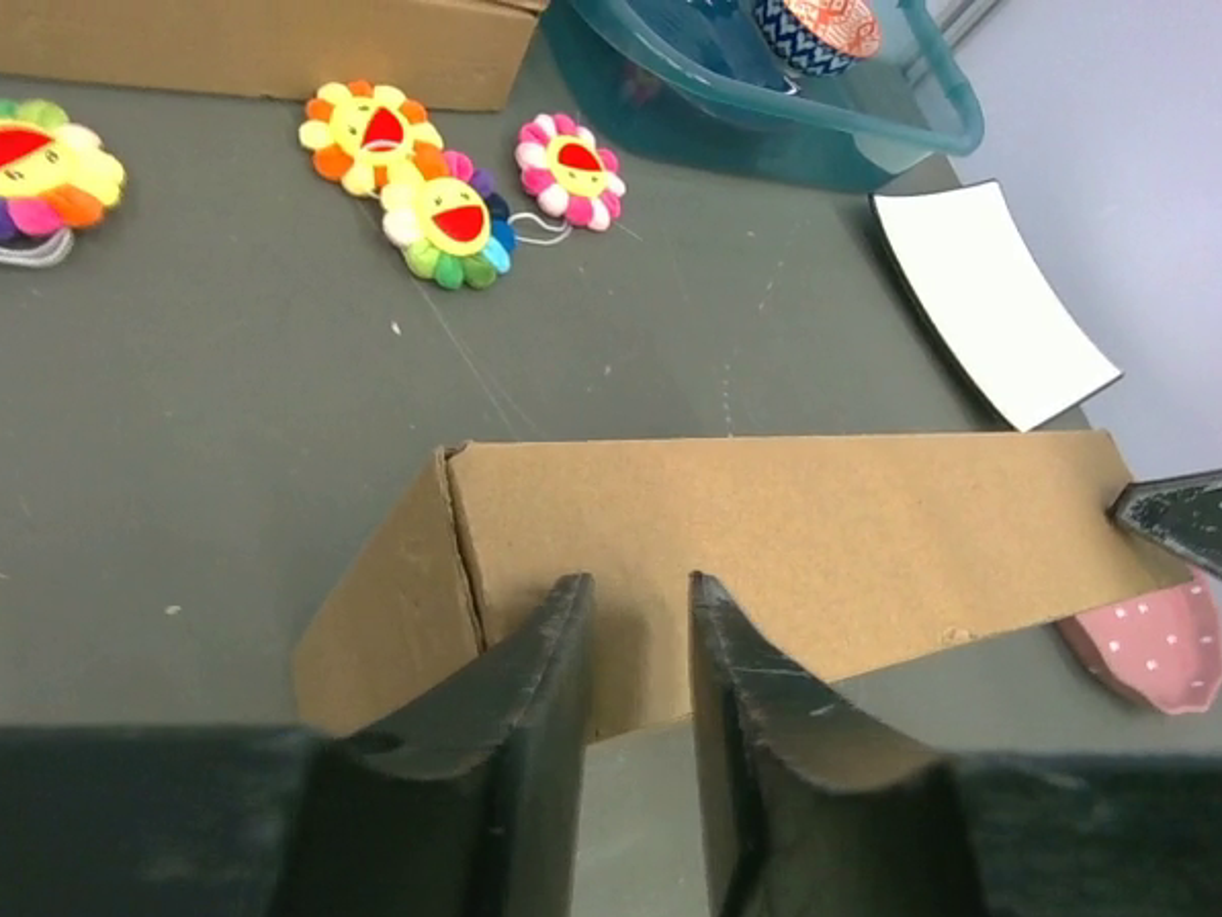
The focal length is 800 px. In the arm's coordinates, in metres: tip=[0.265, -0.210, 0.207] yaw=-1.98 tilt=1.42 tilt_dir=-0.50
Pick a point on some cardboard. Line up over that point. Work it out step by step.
Cardboard: at (873, 551)
Spot straight below the gripper: (611, 612)
Gap right in the picture ≈ 0.071 m
Gap up in the picture ≈ 0.029 m
Picture right, in the arm's axes = (cos(yaw), sin(yaw)) = (cos(-1.98), sin(-1.98)) = (-0.398, -0.917)
Picture up, in the arm's axes = (-sin(yaw), cos(yaw)) = (0.917, -0.398)
Move = gap right × picture right + gap up × picture up = 0.071 × (-0.398, -0.917) + 0.029 × (0.917, -0.398) = (-0.002, -0.077) m
Goal = tip + move = (0.265, -0.210) + (-0.002, -0.077) = (0.263, -0.287) m
Length of the move = √((-0.002)² + (-0.077)²) = 0.077 m
Lined up to begin with (within 0.02 m)? 0.077 ≥ 0.02, so no
